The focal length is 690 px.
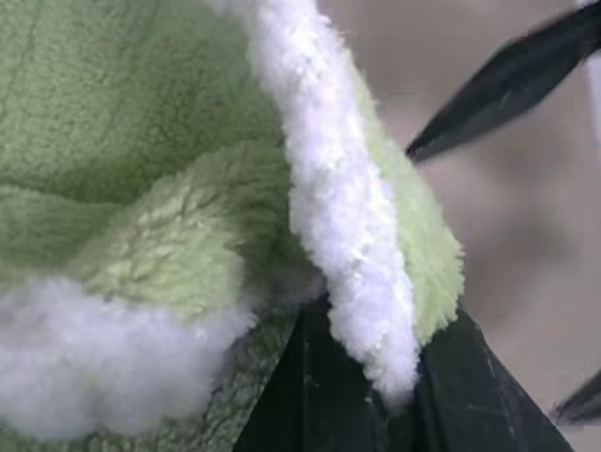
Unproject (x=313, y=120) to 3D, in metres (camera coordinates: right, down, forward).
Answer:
(0.001, -0.009, 0.062)

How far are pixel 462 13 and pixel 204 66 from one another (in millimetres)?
189

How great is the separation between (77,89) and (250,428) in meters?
0.054

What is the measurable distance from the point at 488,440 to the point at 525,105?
0.134 metres

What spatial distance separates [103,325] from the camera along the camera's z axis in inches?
2.54

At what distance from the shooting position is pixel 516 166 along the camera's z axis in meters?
0.240

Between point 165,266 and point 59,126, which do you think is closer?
point 165,266

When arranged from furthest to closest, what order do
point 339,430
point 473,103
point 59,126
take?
point 473,103 > point 59,126 > point 339,430

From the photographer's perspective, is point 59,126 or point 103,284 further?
point 59,126

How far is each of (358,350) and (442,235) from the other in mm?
18

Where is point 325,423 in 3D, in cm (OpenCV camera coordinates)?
(0.2, 1.8, 6.2)

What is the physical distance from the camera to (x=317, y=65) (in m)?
0.062

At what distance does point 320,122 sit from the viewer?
0.062 metres

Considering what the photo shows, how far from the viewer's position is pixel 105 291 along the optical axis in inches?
2.60

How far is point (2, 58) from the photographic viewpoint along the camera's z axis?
89 millimetres

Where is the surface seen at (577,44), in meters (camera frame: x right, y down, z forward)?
(0.070, -0.046, 0.173)

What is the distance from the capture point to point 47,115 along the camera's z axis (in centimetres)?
9.2

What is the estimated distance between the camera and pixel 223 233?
0.237 feet

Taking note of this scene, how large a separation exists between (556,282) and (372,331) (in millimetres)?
185

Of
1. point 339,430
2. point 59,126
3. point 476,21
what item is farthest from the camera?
point 476,21

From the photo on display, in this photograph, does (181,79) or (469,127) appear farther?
(469,127)

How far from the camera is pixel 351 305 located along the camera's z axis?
0.213 feet

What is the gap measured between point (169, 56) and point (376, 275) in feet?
0.150
